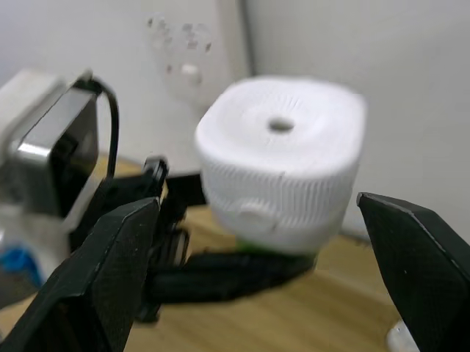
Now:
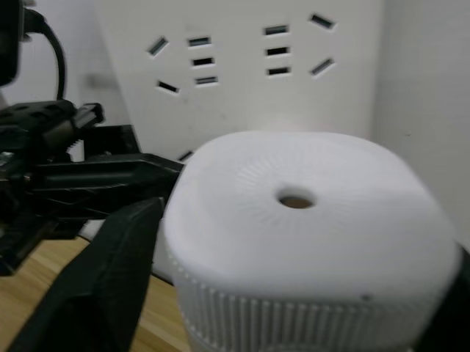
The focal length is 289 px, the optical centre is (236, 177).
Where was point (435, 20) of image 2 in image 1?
out of view
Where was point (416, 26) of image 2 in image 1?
out of view
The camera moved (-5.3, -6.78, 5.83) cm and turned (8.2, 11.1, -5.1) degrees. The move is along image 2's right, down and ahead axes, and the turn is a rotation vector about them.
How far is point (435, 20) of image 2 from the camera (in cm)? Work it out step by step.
In image 1: out of view, so can't triangulate
Depth by eye ≈ 11.0 cm
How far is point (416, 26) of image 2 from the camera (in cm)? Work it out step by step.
In image 1: out of view, so can't triangulate
Depth by eye ≈ 11.2 cm
